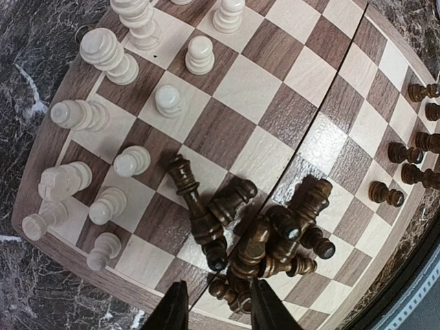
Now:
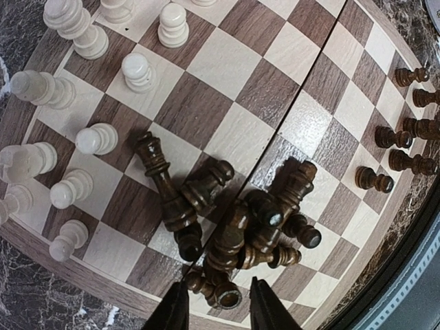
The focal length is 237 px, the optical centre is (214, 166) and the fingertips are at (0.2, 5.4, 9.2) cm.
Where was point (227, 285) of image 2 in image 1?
[250, 292]
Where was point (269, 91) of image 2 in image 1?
[289, 115]
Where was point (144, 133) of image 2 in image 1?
[174, 155]
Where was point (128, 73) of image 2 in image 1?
[162, 104]
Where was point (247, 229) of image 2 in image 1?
[268, 242]
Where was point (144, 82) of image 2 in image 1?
[175, 110]
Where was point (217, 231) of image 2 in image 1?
[241, 243]
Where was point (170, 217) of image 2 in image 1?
[200, 232]
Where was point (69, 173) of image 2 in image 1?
[105, 191]
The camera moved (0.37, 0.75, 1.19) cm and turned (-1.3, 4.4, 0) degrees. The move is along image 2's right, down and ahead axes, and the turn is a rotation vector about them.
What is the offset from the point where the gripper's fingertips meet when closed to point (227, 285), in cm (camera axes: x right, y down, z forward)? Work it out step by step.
Match in image 1: (250, 292)
Lens distortion: too large to triangulate
Depth by eye ~ 10.7 cm
Right of the camera ~ 0.7 cm
Down from the camera ~ 5.9 cm
From the fingertips = (right, down, depth) - fingertips = (0.7, 5.9, 10.7) - (0.2, 5.4, 9.2) = (0.5, 0.5, 1.5) cm
Between the fingers? maybe
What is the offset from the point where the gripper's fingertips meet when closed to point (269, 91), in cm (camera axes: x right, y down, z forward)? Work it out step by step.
Match in image 1: (289, 115)
Lens distortion: too large to triangulate
Depth by eye ~ 12.2 cm
Right of the camera ~ 3.0 cm
Down from the camera ~ -4.0 cm
From the fingertips = (right, down, depth) - fingertips = (3.0, -4.0, 12.2) - (0.2, 5.4, 9.2) = (2.8, -9.4, 3.0) cm
Between the fingers? no
